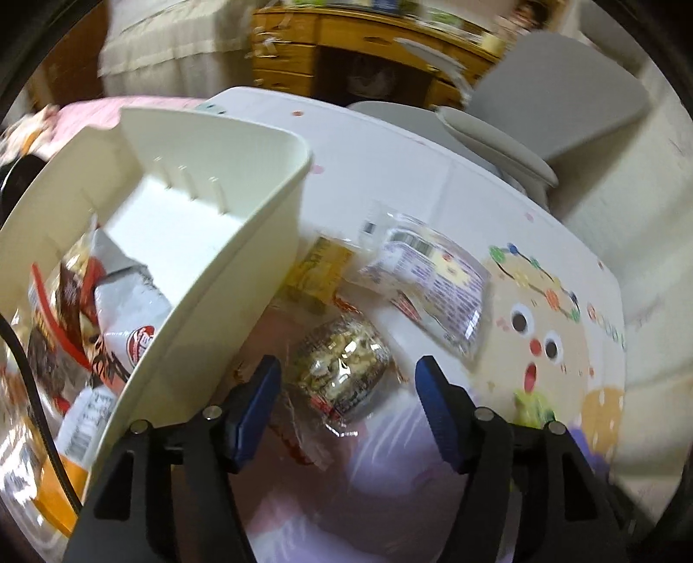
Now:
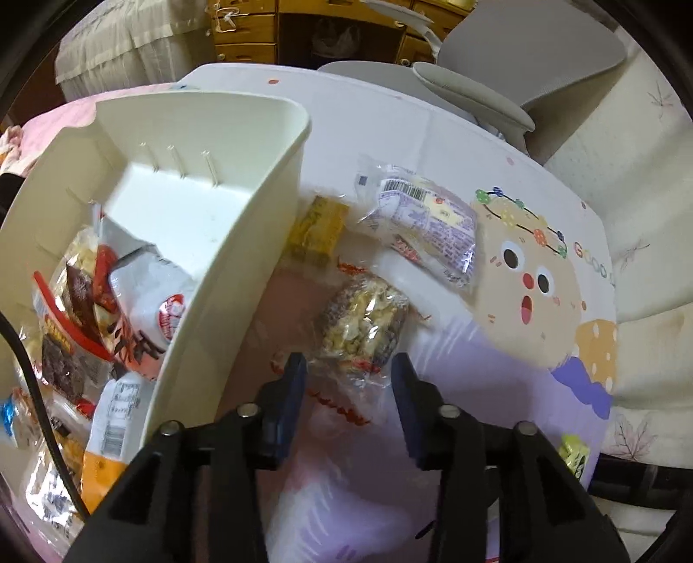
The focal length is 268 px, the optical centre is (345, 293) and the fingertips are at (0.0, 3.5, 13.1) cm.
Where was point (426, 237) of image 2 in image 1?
[428, 296]
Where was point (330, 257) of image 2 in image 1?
[326, 305]
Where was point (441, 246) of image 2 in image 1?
[443, 308]
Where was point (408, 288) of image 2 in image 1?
[405, 347]
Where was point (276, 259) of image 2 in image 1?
[269, 299]
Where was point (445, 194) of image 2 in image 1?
[456, 250]
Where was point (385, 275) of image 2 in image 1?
[382, 330]
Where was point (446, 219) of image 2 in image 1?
[453, 278]
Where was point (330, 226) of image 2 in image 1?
[330, 271]
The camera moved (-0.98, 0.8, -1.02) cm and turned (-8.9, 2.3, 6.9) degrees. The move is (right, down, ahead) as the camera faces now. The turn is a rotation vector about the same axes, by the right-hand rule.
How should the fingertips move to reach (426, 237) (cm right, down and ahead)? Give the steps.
Same point in image 1: (428, 296)
Lens distortion: too large to triangulate
Estimated depth ≈ 15.4 cm
Right of the camera ≈ 4.9 cm
Down from the camera ≈ -3.4 cm
From the fingertips = (right, down, depth) − fingertips = (4.9, -3.4, 15.4) − (0.0, 3.5, 13.1) = (4.9, -6.9, 2.3) cm
If I closed now, would that point be between the fingertips? no
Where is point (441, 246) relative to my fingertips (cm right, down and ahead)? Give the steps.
Same point in image 1: (443, 308)
Lens distortion: too large to triangulate
Estimated depth ≈ 15.5 cm
Right of the camera ≈ 5.9 cm
Down from the camera ≈ -2.9 cm
From the fingertips = (right, down, depth) − fingertips = (5.9, -2.9, 15.5) − (0.0, 3.5, 13.1) = (5.9, -6.4, 2.4) cm
If I closed now, would that point be between the fingertips? no
